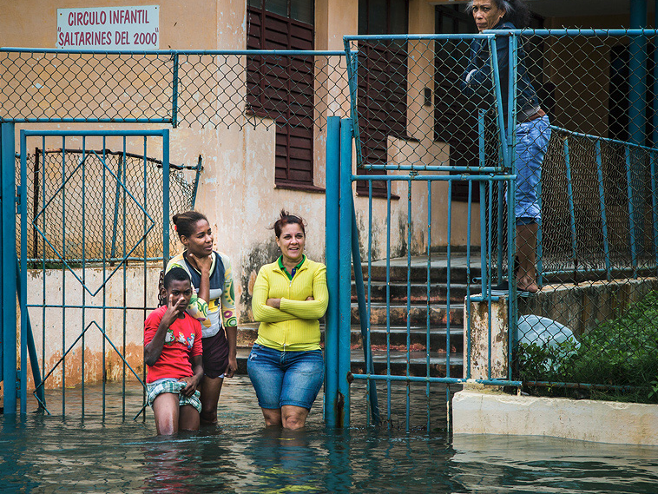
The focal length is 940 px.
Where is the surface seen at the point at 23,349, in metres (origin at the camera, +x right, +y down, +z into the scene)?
(-2.12, 0.71, 6.49)

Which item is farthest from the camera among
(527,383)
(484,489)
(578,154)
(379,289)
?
(379,289)

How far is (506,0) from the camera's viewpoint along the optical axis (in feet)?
21.2

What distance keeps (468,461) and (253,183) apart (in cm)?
543

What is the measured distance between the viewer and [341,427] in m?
6.03

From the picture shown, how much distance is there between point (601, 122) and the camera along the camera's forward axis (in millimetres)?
16027

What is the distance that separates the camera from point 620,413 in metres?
5.41

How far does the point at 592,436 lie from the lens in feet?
18.0

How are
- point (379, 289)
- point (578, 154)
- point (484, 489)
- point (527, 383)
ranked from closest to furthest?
point (484, 489) < point (527, 383) < point (578, 154) < point (379, 289)

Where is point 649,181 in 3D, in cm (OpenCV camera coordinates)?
(345, -70, 1010)

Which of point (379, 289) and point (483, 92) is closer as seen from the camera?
point (483, 92)

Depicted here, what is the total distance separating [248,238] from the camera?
10.0m

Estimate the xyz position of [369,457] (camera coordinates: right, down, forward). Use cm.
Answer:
(23, 119, 532)

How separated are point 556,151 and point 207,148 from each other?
12.0ft

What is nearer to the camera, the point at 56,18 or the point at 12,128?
the point at 12,128

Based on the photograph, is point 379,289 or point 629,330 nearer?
point 629,330

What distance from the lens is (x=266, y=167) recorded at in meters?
10.3

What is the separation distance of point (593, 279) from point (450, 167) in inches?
133

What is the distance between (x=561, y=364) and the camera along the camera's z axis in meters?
5.73

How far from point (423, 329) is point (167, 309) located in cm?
352

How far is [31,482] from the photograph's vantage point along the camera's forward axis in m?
4.71

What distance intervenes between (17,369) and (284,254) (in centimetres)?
217

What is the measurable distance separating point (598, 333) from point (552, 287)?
0.69 metres
